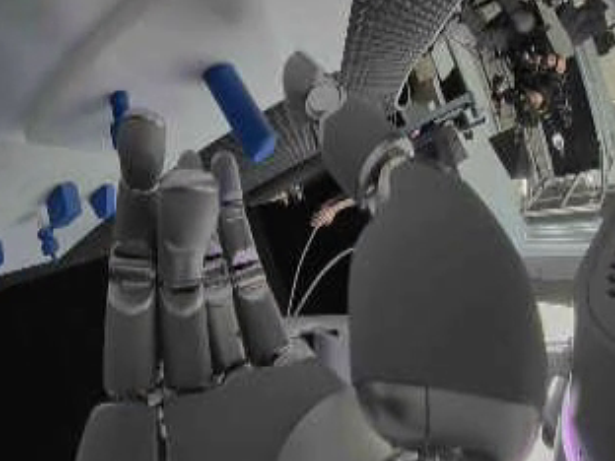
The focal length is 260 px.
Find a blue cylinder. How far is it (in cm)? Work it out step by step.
Pixel: (241, 111)
Edge pixels: (213, 65), (267, 156)
Apparent size = √((267 - 213)² + (156 - 65)²) = 106 px
Physical size ≈ 4.8 cm
Distance from the camera = focal length × physical size / apparent size = 260 × 4.8 / 106 = 11.8 cm
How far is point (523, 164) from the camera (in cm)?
229.0
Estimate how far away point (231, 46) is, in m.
0.12
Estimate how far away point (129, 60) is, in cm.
8.5
